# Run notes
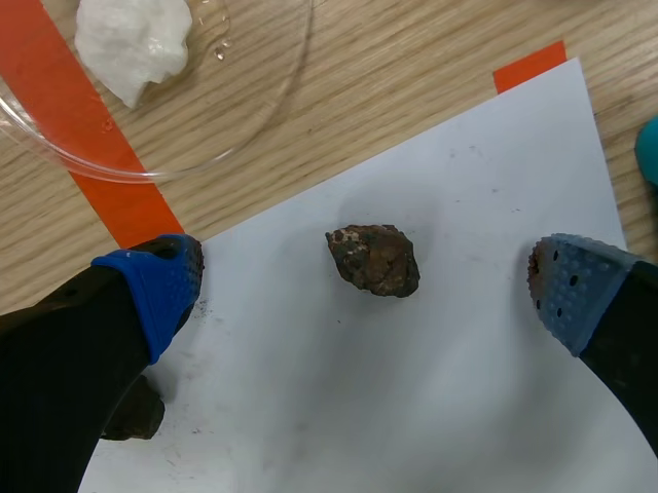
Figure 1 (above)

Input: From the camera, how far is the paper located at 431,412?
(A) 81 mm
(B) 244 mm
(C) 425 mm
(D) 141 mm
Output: D
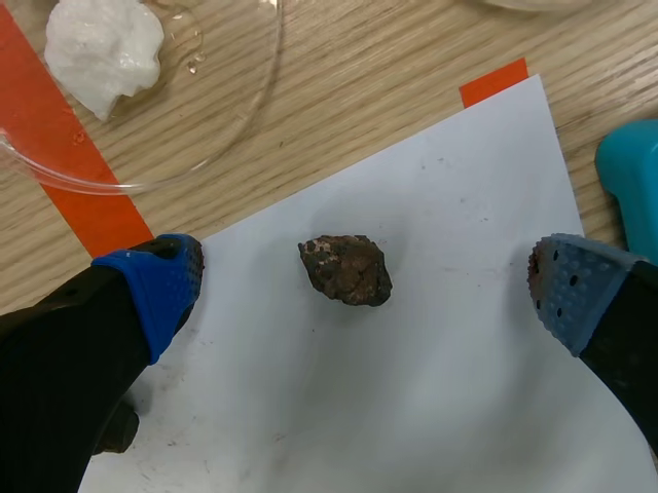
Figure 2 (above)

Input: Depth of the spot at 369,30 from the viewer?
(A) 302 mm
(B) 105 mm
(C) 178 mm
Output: B
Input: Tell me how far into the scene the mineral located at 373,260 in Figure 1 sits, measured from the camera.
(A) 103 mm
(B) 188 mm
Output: A
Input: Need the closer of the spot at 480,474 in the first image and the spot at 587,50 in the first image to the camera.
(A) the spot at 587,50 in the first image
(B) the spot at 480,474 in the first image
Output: A
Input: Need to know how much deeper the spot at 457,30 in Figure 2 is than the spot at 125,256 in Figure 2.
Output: 22 mm
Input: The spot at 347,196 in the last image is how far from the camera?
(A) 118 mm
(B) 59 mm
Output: A
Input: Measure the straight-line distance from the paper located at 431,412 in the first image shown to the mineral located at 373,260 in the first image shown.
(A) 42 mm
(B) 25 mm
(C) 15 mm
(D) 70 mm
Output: D
